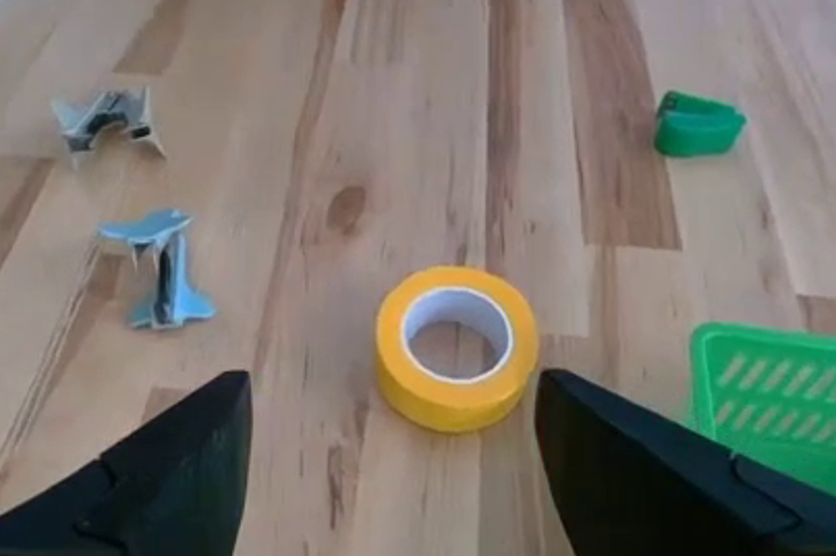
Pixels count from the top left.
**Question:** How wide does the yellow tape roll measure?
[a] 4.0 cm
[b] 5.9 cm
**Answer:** [b]

